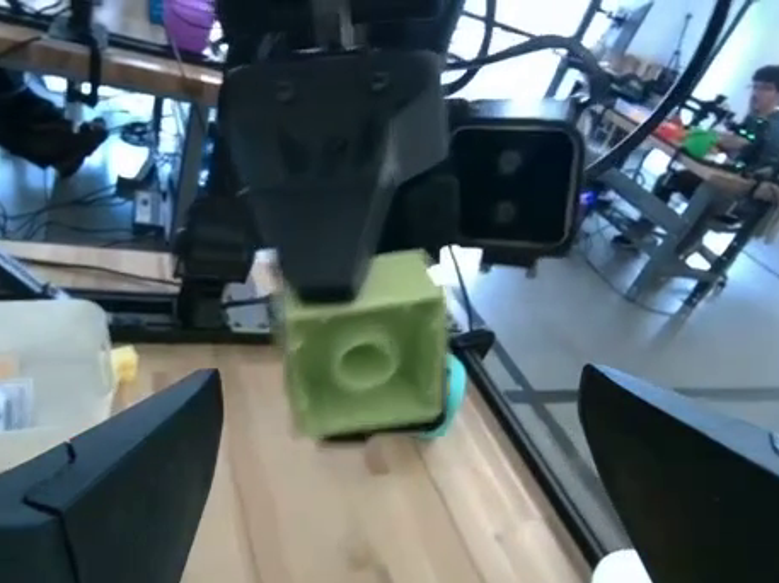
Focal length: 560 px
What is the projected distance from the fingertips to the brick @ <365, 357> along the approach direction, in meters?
Around 0.006 m forward.

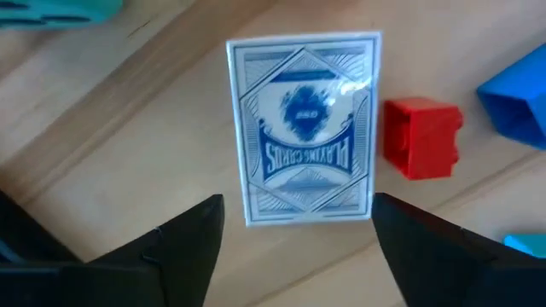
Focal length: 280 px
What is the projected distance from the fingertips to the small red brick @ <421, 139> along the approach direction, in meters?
Around 0.016 m forward.

